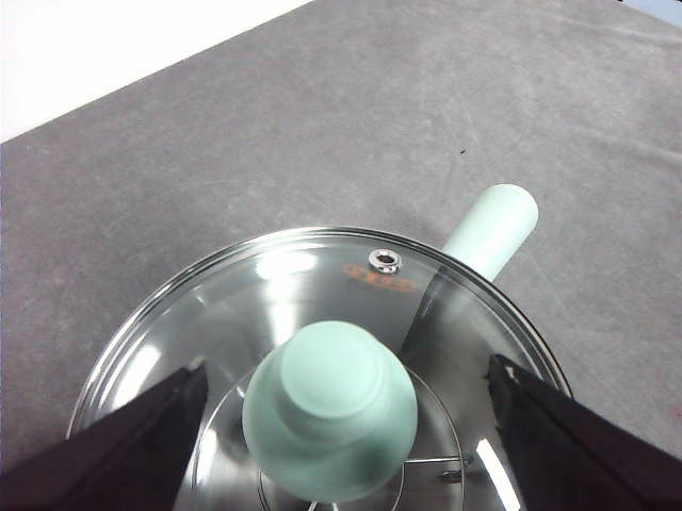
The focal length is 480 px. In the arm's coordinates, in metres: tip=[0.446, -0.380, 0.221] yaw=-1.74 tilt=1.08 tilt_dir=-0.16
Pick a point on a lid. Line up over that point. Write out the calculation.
Lid: at (242, 300)
Spot straight below the gripper: (353, 372)
Offset right in the image ≈ -0.043 m
Offset up in the image ≈ 0.052 m
Image right, in the arm's axes = (cos(yaw), sin(yaw)) = (cos(-1.74), sin(-1.74)) = (-0.168, -0.986)
Image up, in the arm's axes = (-sin(yaw), cos(yaw)) = (0.986, -0.168)
Move = offset right × image right + offset up × image up = -0.043 × (-0.168, -0.986) + 0.052 × (0.986, -0.168) = (0.058, 0.034) m
Target = tip + move = (0.446, -0.380) + (0.058, 0.034) = (0.504, -0.346) m
Length of the move = √(0.058² + 0.034²) = 0.067 m
Lined up before moving (within 0.02 m)? 0.067 ≥ 0.02, so no
